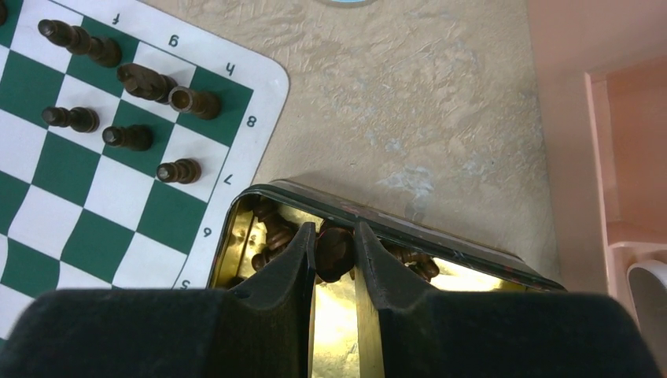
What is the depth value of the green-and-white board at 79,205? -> 214 mm
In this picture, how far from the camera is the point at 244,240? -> 180 mm
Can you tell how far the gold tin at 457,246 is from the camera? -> 175 mm
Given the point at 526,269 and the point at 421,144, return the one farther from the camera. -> the point at 421,144
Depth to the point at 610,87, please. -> 170 mm
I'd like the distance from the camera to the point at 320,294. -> 212 mm
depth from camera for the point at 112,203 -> 213 mm
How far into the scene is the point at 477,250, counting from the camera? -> 182 mm
